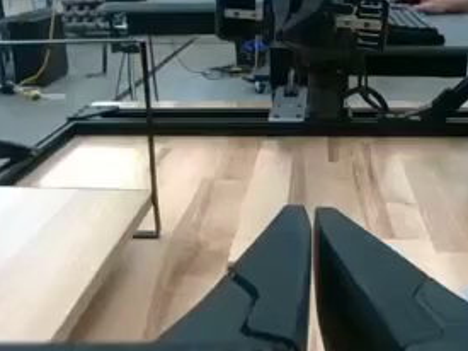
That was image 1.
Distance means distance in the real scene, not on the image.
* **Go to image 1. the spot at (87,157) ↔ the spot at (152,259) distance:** 8in
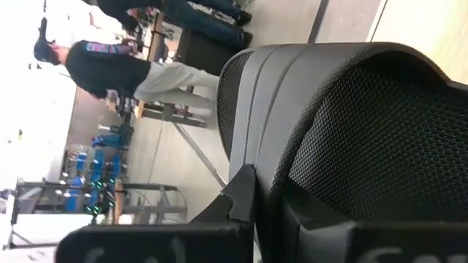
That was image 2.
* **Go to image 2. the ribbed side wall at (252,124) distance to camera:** 4in
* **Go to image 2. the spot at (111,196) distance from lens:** 117in
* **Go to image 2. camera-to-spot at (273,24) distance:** 85in
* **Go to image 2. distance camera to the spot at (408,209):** 5in
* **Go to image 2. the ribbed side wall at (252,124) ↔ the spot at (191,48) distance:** 96in
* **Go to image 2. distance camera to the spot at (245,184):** 3in
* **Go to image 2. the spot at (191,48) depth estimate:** 92in
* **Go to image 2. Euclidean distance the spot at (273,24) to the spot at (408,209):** 90in
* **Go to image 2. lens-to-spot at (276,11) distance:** 84in
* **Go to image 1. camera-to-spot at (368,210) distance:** 18in
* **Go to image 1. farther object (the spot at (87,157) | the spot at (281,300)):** the spot at (87,157)
